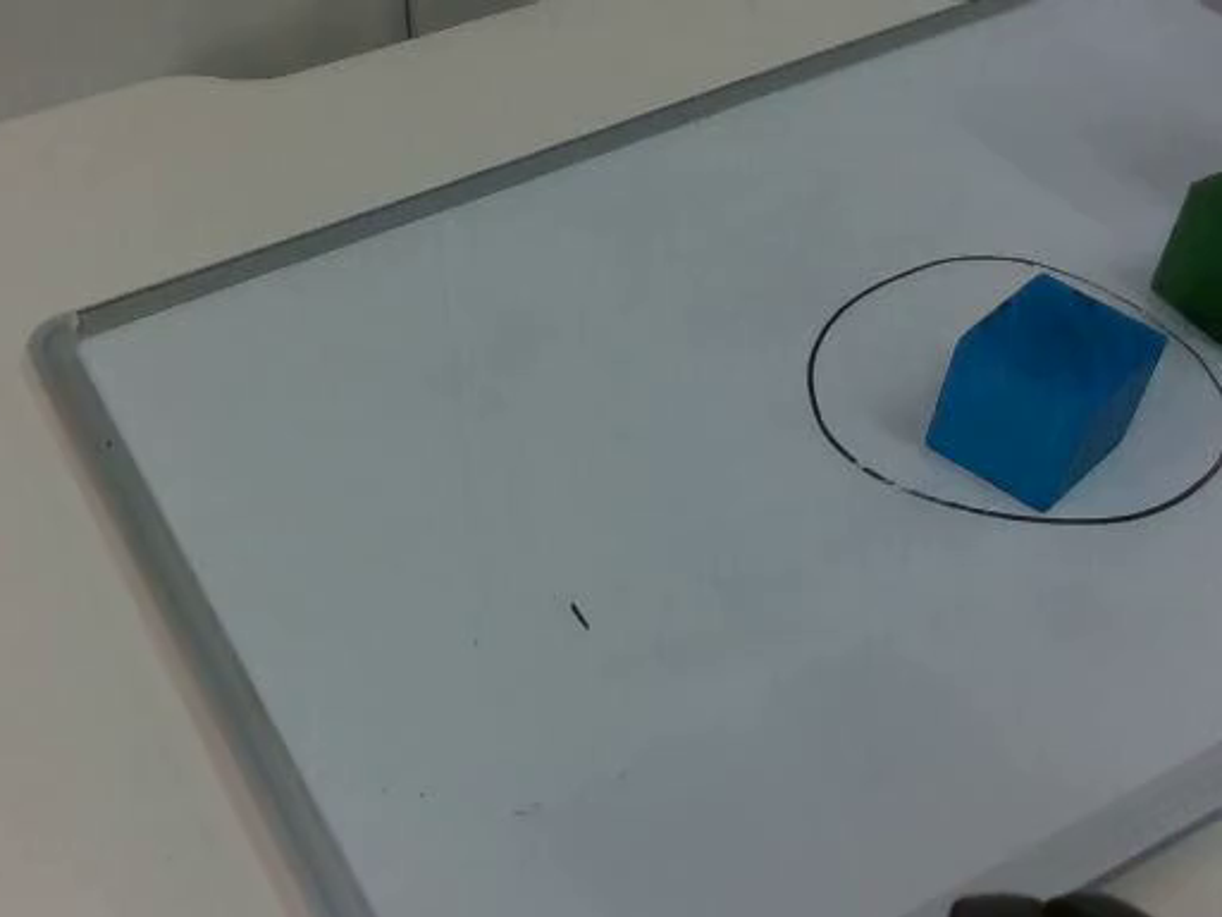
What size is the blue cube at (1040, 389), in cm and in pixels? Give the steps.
Real span ≈ 6.8 cm
Edge pixels: (992, 484), (1088, 297)
Apparent span = √((1088 - 992)² + (484 - 297)²) = 210 px
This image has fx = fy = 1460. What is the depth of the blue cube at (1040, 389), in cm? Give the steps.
Distance from the camera = focal length · real span / apparent span = 1460 · 6.8 / 210 = 47.3 cm
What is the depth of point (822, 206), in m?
0.625
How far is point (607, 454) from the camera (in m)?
0.536
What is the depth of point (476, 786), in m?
0.448
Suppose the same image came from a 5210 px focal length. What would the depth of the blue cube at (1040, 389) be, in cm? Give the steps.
Distance from the camera = focal length · real span / apparent span = 5210 · 6.8 / 210 = 168.7 cm
